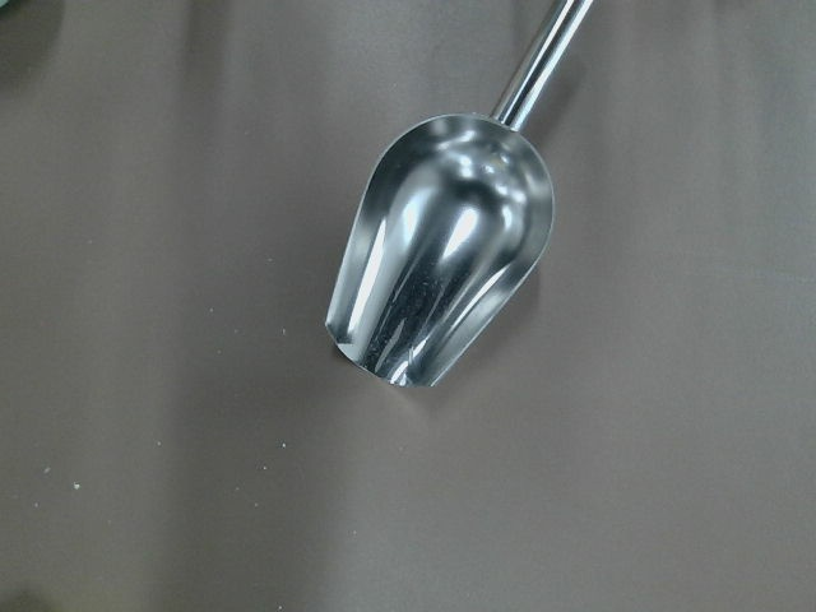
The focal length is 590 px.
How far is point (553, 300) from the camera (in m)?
0.331
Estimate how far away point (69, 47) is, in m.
0.352
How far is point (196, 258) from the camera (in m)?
0.337
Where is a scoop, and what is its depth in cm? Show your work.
Pixel: (451, 228)
Edge pixels: (387, 149), (553, 216)
Size in the image = √((553 - 387)² + (216 - 149)²) = 179 px
True size ≈ 9.0 cm
Depth = focal length · true size / size in the image = 590 · 9.0 / 179 = 29.7 cm
